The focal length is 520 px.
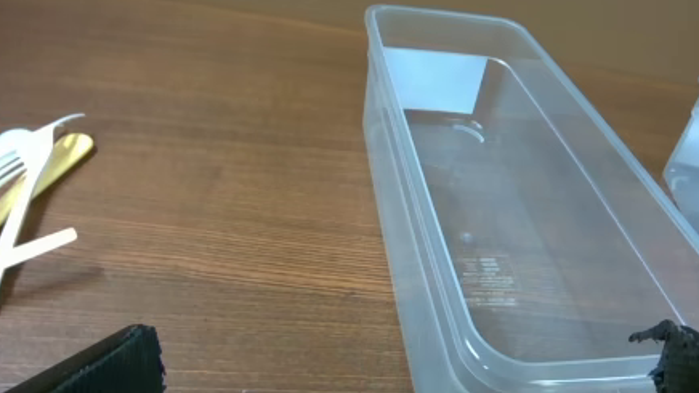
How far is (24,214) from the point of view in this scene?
0.330 metres

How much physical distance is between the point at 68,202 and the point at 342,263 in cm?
17.2

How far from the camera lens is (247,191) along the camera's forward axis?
36.5 cm

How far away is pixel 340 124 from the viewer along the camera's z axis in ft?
1.446

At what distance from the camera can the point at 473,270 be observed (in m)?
0.329

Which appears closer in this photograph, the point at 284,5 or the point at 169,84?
the point at 169,84

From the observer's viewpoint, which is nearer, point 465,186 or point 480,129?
point 465,186

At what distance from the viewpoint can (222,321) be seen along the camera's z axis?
0.940 feet

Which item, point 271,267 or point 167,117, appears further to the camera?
point 167,117

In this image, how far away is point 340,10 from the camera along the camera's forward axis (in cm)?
58.7

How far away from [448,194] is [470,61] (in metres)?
0.122

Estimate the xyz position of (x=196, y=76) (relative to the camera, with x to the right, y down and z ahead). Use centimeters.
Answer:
(-13.3, -10.6, 47.2)

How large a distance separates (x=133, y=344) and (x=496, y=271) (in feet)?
0.890

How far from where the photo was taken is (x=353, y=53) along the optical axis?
1.790ft

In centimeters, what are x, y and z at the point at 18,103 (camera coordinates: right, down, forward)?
(-24.4, -7.0, 41.2)

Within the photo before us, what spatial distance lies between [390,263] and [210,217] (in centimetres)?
11.8

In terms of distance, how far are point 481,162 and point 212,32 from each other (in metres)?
0.310

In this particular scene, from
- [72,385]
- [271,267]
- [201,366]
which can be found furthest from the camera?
[271,267]

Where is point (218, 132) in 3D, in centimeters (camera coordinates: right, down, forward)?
(-9.9, -5.0, 41.3)

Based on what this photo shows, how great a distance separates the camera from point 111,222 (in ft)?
1.089

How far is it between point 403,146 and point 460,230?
123 mm

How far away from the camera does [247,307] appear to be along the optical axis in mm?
295

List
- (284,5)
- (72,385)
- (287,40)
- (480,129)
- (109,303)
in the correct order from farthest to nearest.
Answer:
(284,5), (287,40), (480,129), (109,303), (72,385)
